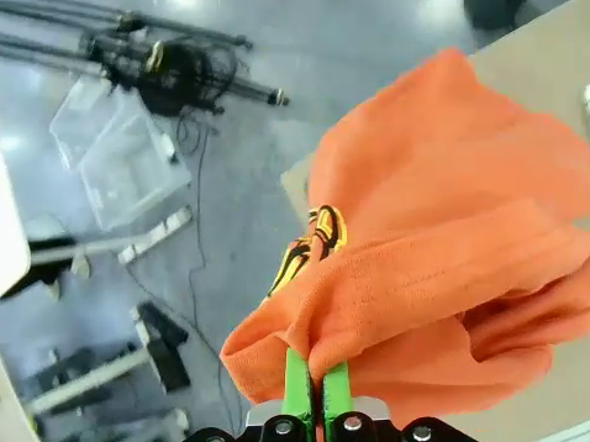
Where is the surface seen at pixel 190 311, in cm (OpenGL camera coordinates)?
(-48.0, -41.3, -198.1)

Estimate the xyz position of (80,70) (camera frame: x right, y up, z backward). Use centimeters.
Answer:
(-58.5, 40.9, -107.4)

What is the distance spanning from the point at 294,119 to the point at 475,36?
737mm

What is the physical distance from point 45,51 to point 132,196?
1173mm

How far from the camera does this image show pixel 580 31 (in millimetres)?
516

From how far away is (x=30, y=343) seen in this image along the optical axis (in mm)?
2719

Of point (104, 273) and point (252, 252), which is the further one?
point (104, 273)

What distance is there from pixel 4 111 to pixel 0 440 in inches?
87.33

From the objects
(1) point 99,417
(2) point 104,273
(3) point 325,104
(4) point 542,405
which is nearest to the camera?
(4) point 542,405

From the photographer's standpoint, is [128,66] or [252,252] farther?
[252,252]

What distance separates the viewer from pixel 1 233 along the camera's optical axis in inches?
46.33

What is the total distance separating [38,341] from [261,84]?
231.9 cm

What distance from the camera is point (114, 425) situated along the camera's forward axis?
234.2 centimetres

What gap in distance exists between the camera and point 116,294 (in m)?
2.20

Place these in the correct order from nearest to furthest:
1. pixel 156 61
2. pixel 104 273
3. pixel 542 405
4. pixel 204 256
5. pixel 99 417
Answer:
pixel 542 405, pixel 156 61, pixel 204 256, pixel 104 273, pixel 99 417

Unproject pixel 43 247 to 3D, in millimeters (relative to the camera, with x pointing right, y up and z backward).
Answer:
(-1347, -133, -2129)

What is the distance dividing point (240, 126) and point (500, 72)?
1316mm

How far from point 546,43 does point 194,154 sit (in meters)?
1.56

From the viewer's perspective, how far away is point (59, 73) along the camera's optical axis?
2.31m

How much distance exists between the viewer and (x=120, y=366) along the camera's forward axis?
6.155 ft

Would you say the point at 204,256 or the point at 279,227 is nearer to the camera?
the point at 279,227

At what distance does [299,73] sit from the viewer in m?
1.64

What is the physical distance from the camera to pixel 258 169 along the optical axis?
1.76 meters
